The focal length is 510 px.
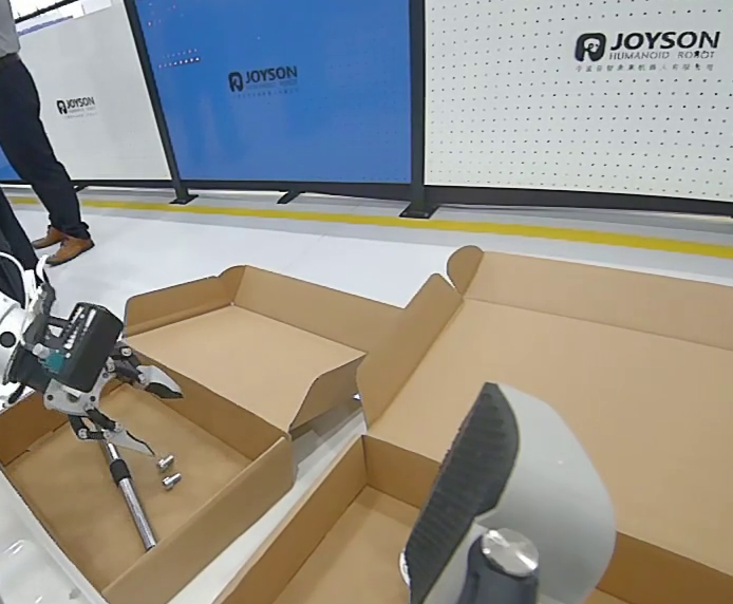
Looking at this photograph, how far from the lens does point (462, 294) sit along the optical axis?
0.590 metres

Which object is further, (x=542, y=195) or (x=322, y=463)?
(x=542, y=195)

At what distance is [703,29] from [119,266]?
7.232 feet

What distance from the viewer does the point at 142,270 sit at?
2091mm

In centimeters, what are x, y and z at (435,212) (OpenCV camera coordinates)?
(26.4, -35.8, 231.9)

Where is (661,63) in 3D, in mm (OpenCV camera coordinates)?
(874, -711, 1827)

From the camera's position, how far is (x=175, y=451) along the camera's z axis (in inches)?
20.27

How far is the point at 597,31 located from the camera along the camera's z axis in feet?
6.080

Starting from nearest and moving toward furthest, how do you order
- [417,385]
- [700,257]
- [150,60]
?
[417,385], [700,257], [150,60]

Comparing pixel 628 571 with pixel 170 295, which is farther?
pixel 170 295

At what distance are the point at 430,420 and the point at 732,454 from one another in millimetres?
207

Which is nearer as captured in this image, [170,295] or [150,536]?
[150,536]

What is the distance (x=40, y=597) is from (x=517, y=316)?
20.77 inches

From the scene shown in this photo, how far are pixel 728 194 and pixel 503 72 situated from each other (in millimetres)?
810

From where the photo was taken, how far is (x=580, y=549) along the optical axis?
85 millimetres

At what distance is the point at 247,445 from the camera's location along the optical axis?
498mm

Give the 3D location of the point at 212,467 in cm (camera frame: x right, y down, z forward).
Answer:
(-15.8, 17.4, 49.6)

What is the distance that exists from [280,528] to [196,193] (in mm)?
2737

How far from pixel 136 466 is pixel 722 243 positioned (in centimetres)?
207.3

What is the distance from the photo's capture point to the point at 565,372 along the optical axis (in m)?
0.491

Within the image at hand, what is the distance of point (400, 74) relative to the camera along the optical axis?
82.61 inches

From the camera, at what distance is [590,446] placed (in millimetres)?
426

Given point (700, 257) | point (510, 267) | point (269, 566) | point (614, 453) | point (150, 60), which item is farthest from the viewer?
point (150, 60)
